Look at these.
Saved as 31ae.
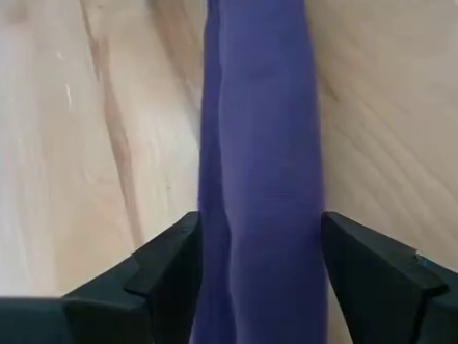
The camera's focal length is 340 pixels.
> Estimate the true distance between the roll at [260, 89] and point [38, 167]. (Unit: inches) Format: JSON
{"estimate_in": 6}
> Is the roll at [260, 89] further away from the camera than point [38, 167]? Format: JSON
{"estimate": false}
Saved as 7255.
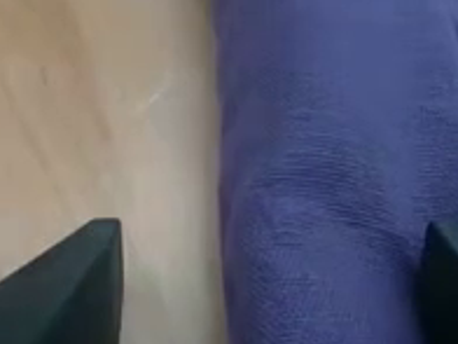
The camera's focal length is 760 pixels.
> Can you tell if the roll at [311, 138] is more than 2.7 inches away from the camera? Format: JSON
{"estimate": true}
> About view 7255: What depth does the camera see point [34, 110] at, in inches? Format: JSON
{"estimate_in": 5}
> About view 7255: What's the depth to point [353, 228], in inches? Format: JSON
{"estimate_in": 4}
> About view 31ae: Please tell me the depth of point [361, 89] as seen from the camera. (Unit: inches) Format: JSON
{"estimate_in": 6}
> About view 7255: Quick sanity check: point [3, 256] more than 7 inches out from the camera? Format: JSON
{"estimate": false}
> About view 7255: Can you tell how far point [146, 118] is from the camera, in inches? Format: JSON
{"estimate_in": 5}
